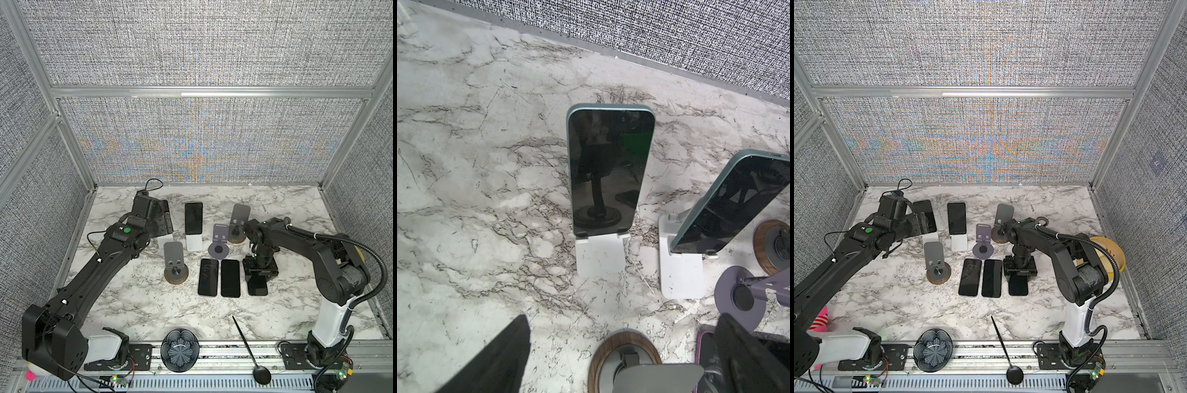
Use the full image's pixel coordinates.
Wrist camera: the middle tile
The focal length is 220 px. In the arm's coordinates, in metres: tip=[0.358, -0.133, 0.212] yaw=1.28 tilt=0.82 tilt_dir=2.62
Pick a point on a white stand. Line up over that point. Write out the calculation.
White stand: pixel (600, 254)
Going straight down, the gripper lands at: (583, 294)
Offset right in the image ≈ 0.021 m
Offset up in the image ≈ 0.046 m
Image right, in the arm's axes = (cos(yaw), sin(yaw)) = (cos(1.28), sin(1.28)) = (0.287, 0.958)
Image up, in the arm's axes = (-sin(yaw), cos(yaw)) = (-0.958, 0.287)
Move = offset right · image right + offset up · image up = 0.021 · (0.287, 0.958) + 0.046 · (-0.958, 0.287) = (-0.038, 0.033) m
New position = tip + move = (0.358, -0.133) + (-0.038, 0.033) = (0.320, -0.100) m
Length of the move = √((-0.038)² + 0.033²) = 0.050 m
Lined up already (within 0.02 m)? 0.050 ≥ 0.02, so no
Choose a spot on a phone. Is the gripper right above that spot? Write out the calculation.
Phone: pixel (610, 171)
Going straight down, the gripper lands at: (583, 294)
Offset right in the image ≈ 0.010 m
Offset up in the image ≈ 0.104 m
Image right, in the arm's axes = (cos(yaw), sin(yaw)) = (cos(1.28), sin(1.28)) = (0.287, 0.958)
Image up, in the arm's axes = (-sin(yaw), cos(yaw)) = (-0.958, 0.287)
Move = offset right · image right + offset up · image up = 0.010 · (0.287, 0.958) + 0.104 · (-0.958, 0.287) = (-0.097, 0.039) m
New position = tip + move = (0.358, -0.133) + (-0.097, 0.039) = (0.261, -0.094) m
Length of the move = √((-0.097)² + 0.039²) = 0.105 m
Lined up (within 0.02 m)? 0.105 ≥ 0.02, so no
